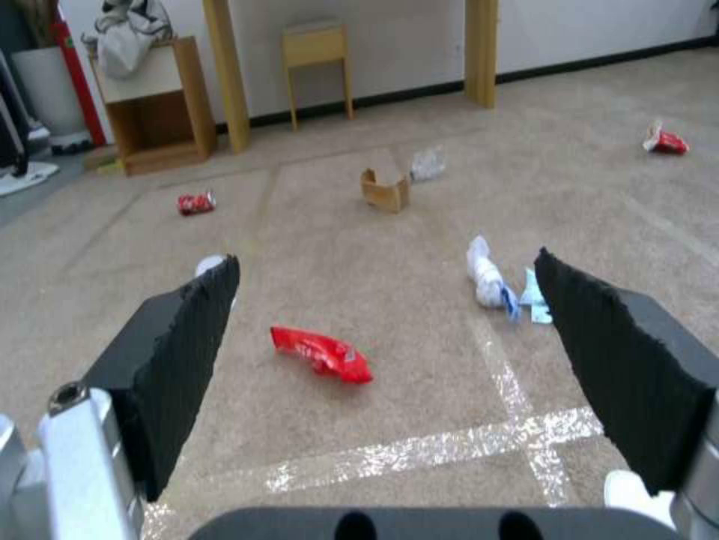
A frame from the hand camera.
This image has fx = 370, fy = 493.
### Find the real distance, not the image one, between the spot at pixel column 212, row 157 and the spot at pixel column 247, row 44.
61 cm

### The spot at pixel column 326, row 36 or the spot at pixel column 520, row 210, farther from camera?
The spot at pixel column 326, row 36

### What's the distance between the spot at pixel column 414, row 303 and the spot at pixel column 407, row 88?
177 cm

### Order the spot at pixel column 414, row 303 and the spot at pixel column 212, row 157 by distance to the camera: which is closest?
The spot at pixel column 414, row 303

### How far back is the spot at pixel column 407, row 88 relative to the spot at pixel column 364, row 196, as seen by the camera?
110 cm

### In this picture, how far from the camera is the spot at pixel column 247, row 44?
216 cm

### How distant is the spot at pixel column 364, row 196 from the spot at pixel column 326, row 36?
107 cm

